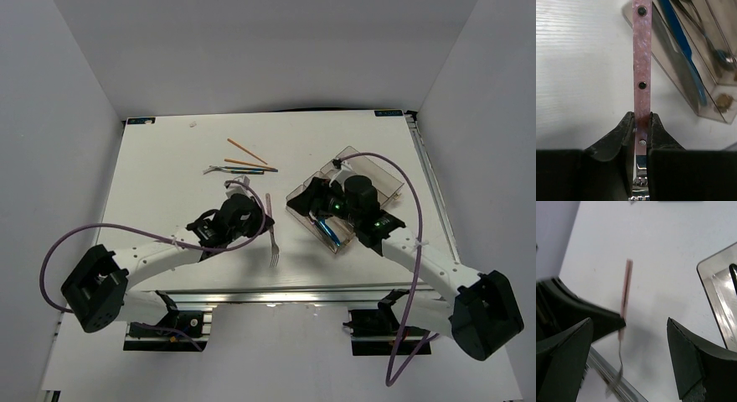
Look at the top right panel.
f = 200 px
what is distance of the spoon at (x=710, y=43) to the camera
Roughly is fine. 35 cm
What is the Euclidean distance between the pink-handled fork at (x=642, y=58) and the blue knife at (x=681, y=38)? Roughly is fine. 21 cm
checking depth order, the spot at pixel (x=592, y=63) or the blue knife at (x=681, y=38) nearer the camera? The spot at pixel (x=592, y=63)
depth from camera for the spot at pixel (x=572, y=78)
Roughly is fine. 23 cm
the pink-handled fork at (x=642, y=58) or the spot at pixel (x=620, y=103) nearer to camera The pink-handled fork at (x=642, y=58)
